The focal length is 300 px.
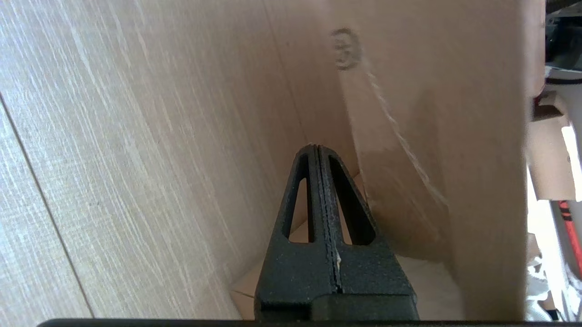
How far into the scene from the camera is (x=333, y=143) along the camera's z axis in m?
0.317

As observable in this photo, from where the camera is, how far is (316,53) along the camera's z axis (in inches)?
12.41

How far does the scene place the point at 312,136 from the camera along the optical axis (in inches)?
11.73

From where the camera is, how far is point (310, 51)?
30.9 cm

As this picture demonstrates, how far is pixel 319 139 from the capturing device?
305 mm
